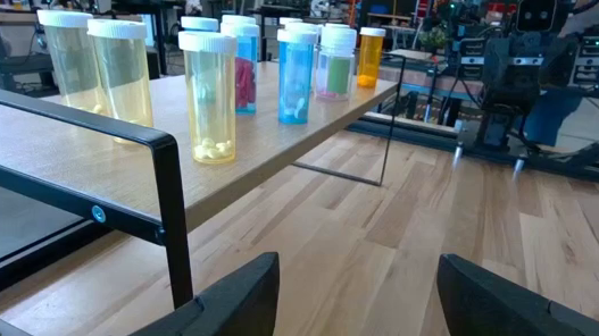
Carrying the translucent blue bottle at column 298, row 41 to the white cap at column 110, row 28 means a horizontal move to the left in the frame.
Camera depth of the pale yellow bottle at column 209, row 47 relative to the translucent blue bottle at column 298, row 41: closer.
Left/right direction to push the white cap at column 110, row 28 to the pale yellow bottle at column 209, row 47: right.
